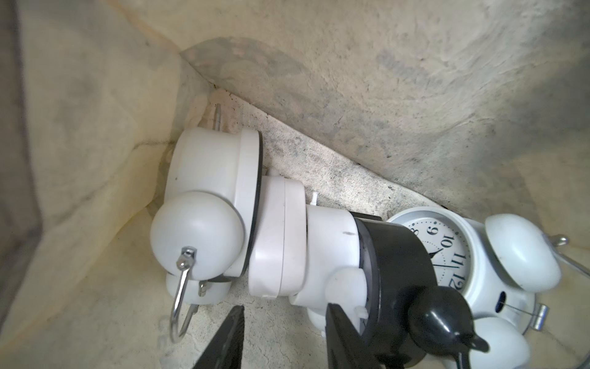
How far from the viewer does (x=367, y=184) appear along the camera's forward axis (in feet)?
0.800

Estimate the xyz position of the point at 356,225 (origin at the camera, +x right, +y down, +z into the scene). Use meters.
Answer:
(0.054, 0.023, 0.161)

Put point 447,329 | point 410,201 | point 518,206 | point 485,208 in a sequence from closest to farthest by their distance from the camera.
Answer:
point 447,329 → point 518,206 → point 485,208 → point 410,201

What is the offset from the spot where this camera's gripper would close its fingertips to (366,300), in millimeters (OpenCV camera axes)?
(53, 16, 43)

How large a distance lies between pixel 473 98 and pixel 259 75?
0.472ft

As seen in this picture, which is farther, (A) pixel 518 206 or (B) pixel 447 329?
(A) pixel 518 206

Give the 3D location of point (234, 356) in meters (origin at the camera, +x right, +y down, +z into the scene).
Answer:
(-0.019, 0.055, 0.075)

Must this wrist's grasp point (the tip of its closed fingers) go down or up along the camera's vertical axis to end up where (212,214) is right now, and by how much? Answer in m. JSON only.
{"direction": "up", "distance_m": 0.040}

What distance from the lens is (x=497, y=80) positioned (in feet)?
0.353

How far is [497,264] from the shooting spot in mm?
144

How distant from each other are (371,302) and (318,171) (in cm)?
14.4

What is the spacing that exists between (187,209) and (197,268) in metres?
0.030

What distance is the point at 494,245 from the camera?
14.1 centimetres

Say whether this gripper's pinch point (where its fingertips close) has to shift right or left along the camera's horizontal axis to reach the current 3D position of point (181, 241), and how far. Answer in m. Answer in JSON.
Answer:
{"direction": "left", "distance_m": 0.056}

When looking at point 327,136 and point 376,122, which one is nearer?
point 376,122

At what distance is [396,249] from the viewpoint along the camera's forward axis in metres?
0.142

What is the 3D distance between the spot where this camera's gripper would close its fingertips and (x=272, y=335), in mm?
111

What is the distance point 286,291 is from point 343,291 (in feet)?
0.127

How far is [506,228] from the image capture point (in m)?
0.140

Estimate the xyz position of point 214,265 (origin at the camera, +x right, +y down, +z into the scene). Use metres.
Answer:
(-0.040, 0.037, 0.114)

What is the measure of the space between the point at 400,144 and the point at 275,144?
0.127 meters

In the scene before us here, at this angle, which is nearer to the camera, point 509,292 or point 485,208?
point 509,292

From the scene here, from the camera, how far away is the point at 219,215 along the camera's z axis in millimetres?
116

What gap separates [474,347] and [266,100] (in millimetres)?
218

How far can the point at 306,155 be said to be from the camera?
239 millimetres

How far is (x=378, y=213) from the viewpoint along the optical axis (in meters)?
0.250

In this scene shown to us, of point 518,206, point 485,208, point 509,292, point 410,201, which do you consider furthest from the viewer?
point 410,201
